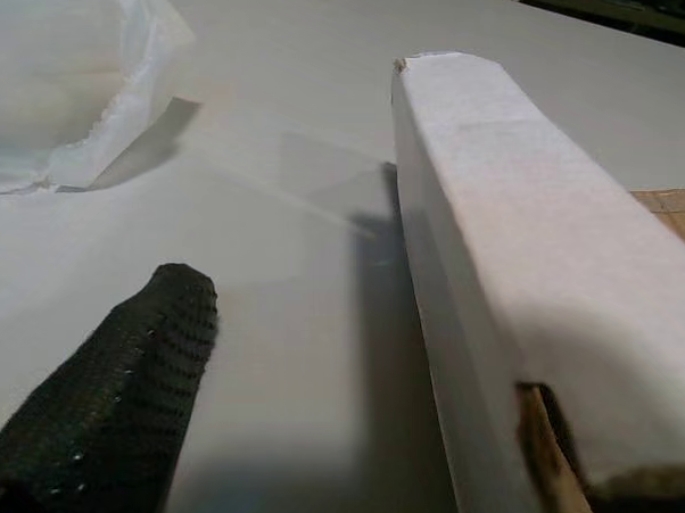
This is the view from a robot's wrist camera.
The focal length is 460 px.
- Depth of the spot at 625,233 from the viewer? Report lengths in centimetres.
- 6.0 centimetres
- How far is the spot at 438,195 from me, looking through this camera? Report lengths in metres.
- 0.076 metres
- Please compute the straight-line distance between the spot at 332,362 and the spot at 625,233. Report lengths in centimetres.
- 6.8 centimetres
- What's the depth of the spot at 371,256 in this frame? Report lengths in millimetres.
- 138 millimetres
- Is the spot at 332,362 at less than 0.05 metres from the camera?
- nope
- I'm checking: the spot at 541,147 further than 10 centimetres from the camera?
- nope
